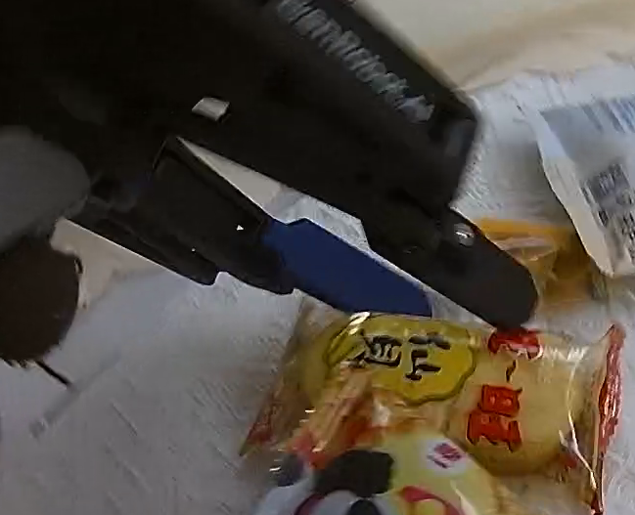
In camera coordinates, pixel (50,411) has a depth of 10.8 inches.
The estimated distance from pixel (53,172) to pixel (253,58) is 1.7 inches.
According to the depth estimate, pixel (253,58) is 4.6 inches from the camera.
